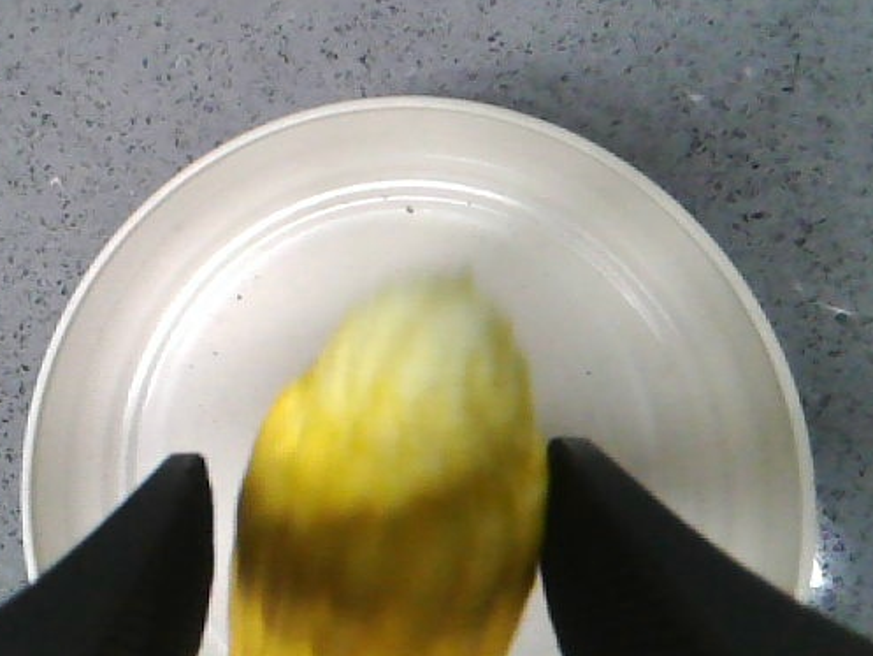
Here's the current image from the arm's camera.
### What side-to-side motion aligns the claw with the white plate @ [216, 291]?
left by 0.042 meters

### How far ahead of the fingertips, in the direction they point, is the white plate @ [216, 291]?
0.120 meters

